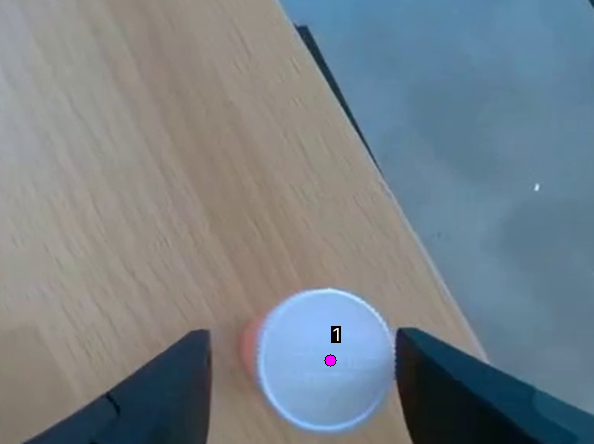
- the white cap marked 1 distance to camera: 0.094m.
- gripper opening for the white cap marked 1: 0.027m.
